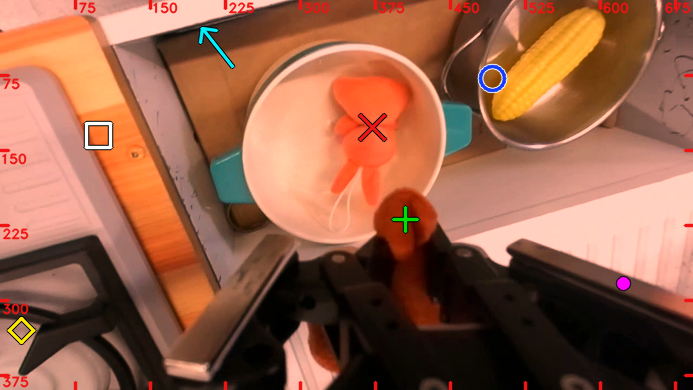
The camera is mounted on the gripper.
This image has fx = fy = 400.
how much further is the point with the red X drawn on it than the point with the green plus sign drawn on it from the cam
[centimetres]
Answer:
11.2 cm
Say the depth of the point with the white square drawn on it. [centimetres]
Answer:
18.1 cm
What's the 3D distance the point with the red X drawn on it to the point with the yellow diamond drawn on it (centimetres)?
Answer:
21.4 cm
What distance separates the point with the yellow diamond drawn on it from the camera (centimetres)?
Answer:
18.9 cm
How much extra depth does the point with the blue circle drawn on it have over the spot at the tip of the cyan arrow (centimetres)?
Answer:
4.5 cm
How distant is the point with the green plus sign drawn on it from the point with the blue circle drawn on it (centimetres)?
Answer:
19.7 cm
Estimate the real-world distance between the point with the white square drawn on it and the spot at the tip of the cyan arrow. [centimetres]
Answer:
10.5 cm
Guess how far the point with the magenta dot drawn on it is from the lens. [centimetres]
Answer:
10.7 cm
